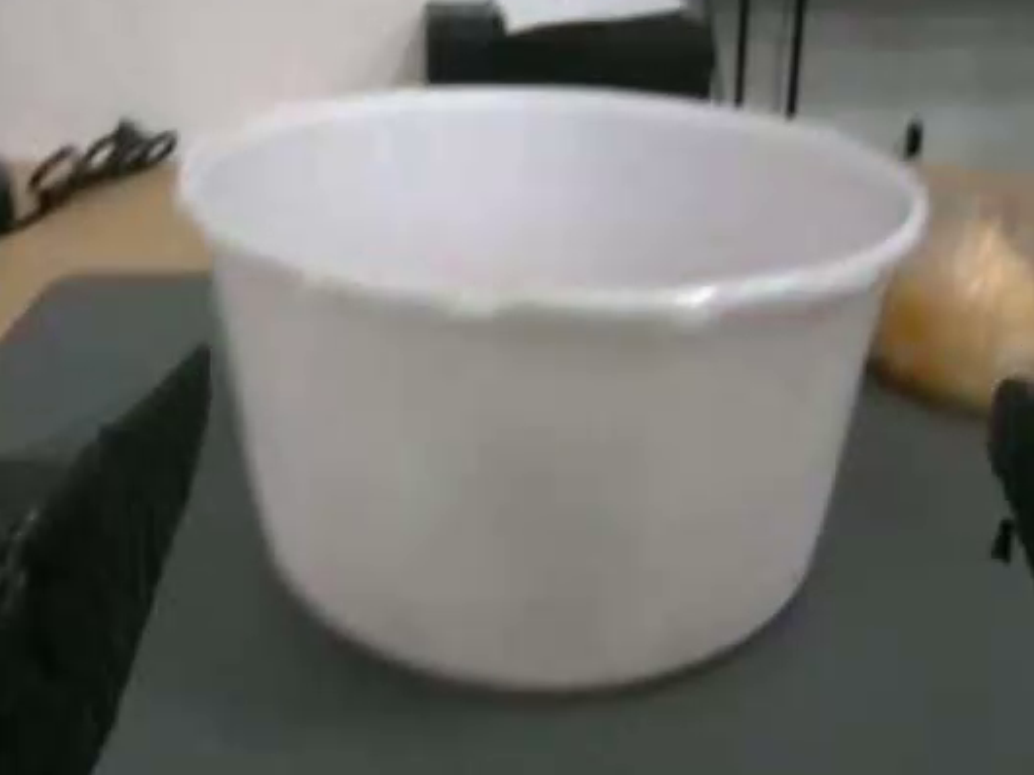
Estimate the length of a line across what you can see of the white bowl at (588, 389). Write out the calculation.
Actual size ≈ 16.9 cm
Edges: (236, 389), (855, 389)
Apparent size = 855 - 236 = 619 px
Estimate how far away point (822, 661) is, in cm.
27.2
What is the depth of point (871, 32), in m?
2.90
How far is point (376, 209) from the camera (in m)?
0.39
